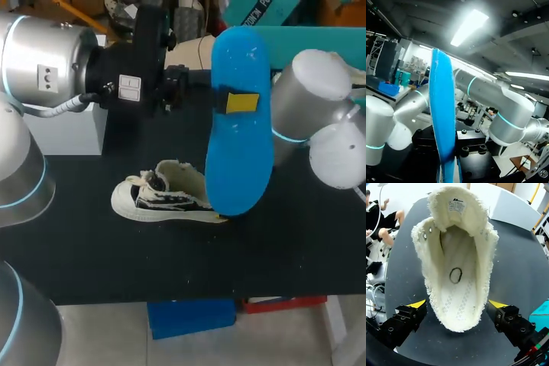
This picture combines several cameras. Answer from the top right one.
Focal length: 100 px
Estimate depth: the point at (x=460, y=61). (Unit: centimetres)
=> Looks like 462.5 cm.
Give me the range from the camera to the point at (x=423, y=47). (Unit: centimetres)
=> About 439.6 cm.
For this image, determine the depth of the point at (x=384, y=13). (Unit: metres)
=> The depth is 1.842 m.
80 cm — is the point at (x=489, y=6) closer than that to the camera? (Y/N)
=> N
